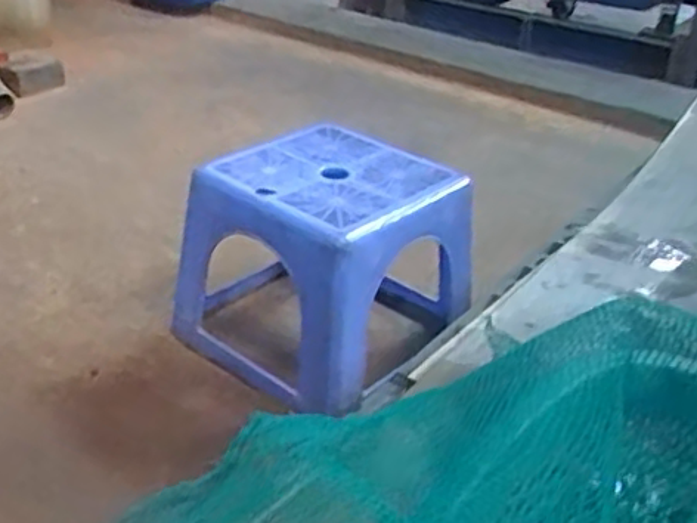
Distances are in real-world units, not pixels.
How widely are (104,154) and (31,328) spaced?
20.09 inches

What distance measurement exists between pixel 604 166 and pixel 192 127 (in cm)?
74.1

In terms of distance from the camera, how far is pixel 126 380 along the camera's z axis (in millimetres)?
891

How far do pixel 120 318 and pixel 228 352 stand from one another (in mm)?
156

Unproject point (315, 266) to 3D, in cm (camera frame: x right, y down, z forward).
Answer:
(-3.1, 0.5, 77.6)

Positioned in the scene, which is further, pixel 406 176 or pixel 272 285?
pixel 272 285

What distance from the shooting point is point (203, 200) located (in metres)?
0.863

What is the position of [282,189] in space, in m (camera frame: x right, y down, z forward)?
(-0.066, -0.072, 0.843)

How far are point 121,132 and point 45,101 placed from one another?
19.5 cm

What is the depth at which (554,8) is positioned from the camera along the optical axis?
230.8 cm

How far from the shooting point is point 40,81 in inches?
62.53

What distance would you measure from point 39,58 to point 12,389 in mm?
934

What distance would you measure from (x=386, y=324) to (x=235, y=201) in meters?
0.284

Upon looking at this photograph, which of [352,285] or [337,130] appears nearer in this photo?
[352,285]

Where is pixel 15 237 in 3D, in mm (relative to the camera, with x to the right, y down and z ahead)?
(-450, -33, 1129)

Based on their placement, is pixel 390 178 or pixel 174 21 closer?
pixel 390 178

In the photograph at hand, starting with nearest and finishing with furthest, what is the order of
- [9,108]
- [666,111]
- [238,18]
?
[9,108], [666,111], [238,18]

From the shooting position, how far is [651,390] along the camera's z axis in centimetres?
46.6

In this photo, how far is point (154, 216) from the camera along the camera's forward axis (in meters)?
1.205

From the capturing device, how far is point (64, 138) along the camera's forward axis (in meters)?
1.417

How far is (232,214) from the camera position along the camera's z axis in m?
0.831

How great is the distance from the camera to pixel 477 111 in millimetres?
1781

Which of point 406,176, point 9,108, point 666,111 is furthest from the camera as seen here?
point 666,111
